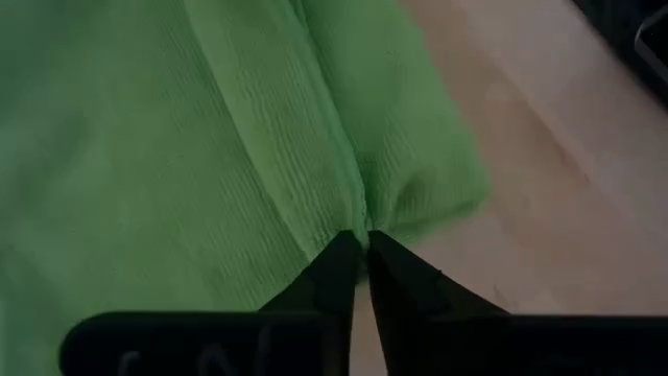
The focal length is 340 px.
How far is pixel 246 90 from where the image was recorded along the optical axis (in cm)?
13.8

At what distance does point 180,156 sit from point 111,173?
31mm

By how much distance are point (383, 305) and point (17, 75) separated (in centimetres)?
18.3

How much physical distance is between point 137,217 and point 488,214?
14.8 centimetres

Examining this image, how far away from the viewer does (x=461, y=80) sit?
0.155 meters

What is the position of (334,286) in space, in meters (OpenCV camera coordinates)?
(0.000, 0.019, 0.068)

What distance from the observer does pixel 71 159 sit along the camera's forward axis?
5.69 inches

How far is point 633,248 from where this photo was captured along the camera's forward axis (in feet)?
0.460

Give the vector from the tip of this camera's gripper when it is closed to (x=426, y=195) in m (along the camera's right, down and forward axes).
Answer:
(0.025, -0.017, 0.023)

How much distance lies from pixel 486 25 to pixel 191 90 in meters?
0.142

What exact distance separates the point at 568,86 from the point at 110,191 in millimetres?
212

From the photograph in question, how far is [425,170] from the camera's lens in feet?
0.434

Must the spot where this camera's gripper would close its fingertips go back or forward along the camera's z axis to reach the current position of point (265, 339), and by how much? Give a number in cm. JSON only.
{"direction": "back", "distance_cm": 7.4}

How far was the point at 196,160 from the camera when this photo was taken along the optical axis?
14.4 centimetres

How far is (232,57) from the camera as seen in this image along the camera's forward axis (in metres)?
0.140

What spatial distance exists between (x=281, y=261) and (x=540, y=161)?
0.393 ft

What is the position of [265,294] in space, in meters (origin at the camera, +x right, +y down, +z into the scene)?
(-0.028, 0.041, 0.135)

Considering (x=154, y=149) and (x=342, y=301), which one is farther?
(x=154, y=149)

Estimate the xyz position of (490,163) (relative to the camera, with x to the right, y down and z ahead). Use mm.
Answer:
(66, -12, 146)

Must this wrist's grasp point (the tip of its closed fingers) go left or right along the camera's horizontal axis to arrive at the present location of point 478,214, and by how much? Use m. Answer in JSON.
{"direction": "right", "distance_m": 0.049}

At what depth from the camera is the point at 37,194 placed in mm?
142

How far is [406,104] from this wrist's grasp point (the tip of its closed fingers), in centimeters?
6.3

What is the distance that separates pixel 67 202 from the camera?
0.465ft

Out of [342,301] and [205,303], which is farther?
[205,303]

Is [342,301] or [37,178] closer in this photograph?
[342,301]
